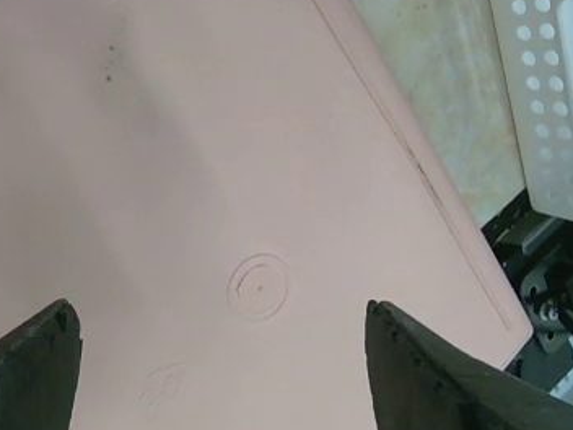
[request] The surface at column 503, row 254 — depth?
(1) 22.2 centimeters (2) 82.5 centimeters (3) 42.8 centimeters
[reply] (3) 42.8 centimeters
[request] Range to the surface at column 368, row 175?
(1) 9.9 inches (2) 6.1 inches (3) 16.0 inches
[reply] (1) 9.9 inches
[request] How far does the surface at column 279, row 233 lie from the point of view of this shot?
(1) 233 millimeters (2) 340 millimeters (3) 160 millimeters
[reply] (1) 233 millimeters
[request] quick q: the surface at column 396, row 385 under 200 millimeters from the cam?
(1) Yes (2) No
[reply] (1) Yes
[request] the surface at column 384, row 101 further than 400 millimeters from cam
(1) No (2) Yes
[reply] (1) No
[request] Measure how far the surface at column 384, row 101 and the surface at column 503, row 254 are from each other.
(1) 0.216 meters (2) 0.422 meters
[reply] (1) 0.216 meters
